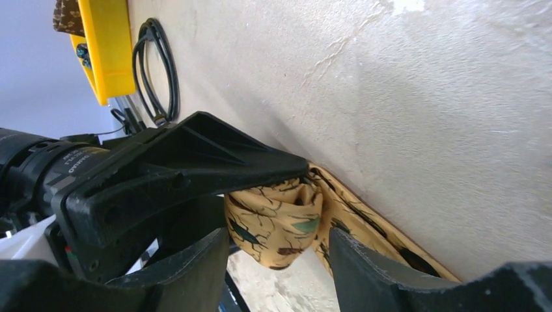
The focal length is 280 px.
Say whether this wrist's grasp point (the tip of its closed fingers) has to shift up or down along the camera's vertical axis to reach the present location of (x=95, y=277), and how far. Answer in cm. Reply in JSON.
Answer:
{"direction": "down", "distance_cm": 1.9}

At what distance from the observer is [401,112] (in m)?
0.129

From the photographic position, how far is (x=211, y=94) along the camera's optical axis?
277 millimetres

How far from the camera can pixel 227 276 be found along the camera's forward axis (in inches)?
14.77

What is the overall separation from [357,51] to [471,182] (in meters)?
0.078

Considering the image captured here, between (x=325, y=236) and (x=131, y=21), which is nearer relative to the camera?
(x=325, y=236)

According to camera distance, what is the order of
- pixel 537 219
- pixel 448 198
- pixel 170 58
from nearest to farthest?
pixel 537 219, pixel 448 198, pixel 170 58

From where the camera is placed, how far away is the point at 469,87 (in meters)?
0.105

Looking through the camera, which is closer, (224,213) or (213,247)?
(213,247)

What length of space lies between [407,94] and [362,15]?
4.3 cm

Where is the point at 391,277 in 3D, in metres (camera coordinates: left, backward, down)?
(-0.030, -0.077, 0.032)

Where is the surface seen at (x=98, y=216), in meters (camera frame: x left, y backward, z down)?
(0.069, -0.106, 0.022)

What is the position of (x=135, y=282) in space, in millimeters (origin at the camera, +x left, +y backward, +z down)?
(35, -68, 30)

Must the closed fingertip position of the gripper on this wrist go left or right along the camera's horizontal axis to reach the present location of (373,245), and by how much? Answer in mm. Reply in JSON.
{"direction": "right", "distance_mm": 54}

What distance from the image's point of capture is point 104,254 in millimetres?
133

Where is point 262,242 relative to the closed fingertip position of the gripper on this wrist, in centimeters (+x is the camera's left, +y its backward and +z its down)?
(0.9, -2.0, 1.3)

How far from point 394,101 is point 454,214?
0.056 m

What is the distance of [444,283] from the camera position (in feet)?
0.236

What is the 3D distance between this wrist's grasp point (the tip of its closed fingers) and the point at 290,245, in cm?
2.6

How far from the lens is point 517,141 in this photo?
0.320ft

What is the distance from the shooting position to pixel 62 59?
637 mm

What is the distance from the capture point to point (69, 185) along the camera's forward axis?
0.113m

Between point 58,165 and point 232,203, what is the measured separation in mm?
98

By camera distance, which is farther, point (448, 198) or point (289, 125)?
point (289, 125)

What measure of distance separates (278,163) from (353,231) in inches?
2.36

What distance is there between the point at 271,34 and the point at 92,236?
0.152m

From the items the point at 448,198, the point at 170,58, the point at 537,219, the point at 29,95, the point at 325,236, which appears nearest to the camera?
the point at 537,219
